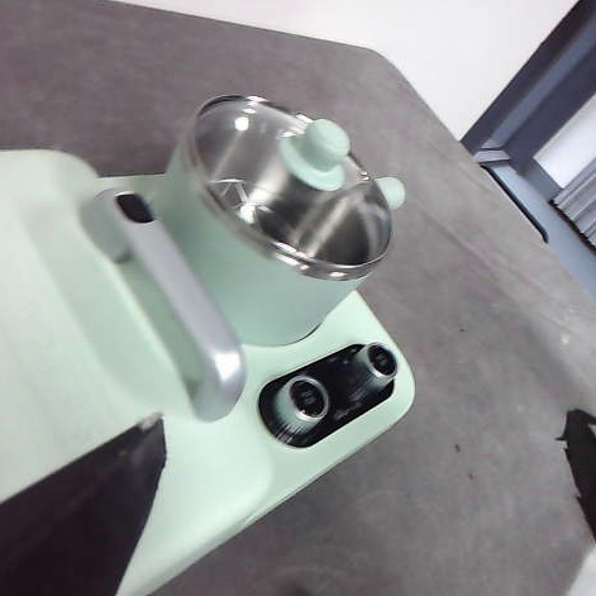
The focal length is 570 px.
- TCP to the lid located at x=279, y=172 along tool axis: 29.0 centimetres
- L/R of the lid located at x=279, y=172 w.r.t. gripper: Left
